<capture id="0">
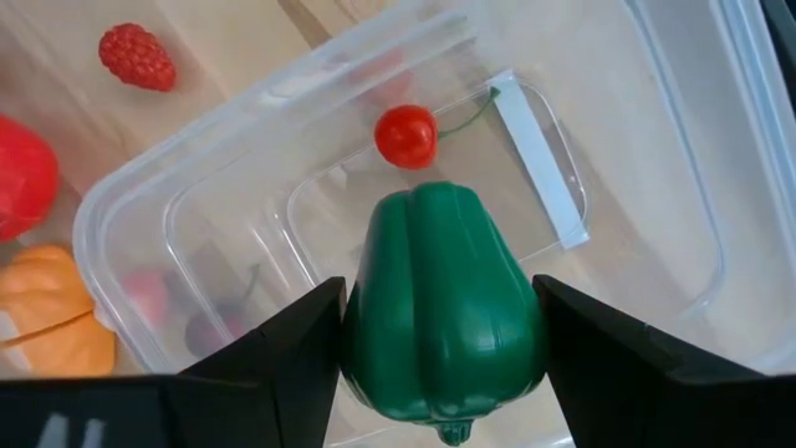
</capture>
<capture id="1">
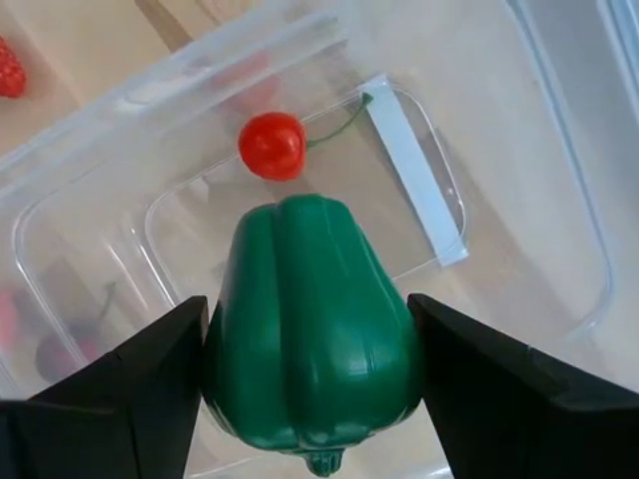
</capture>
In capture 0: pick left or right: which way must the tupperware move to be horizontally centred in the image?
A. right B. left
B.
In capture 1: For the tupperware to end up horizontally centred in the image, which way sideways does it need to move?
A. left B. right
A.
